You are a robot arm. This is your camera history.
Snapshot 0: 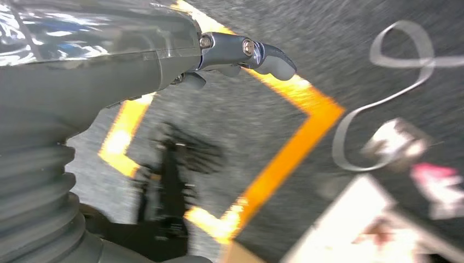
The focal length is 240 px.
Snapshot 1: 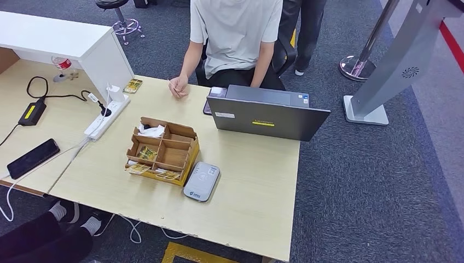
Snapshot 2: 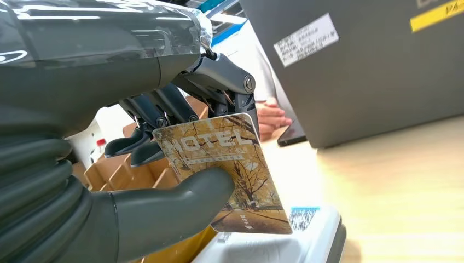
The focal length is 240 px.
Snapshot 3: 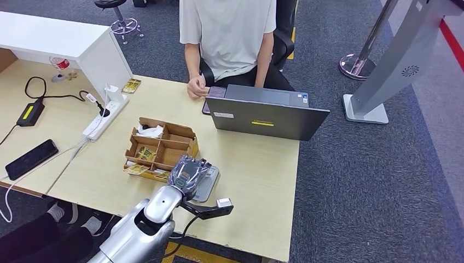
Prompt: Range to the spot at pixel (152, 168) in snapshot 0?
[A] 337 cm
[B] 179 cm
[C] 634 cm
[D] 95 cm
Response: D

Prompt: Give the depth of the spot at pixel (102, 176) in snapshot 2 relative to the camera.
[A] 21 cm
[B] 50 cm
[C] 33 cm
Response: C

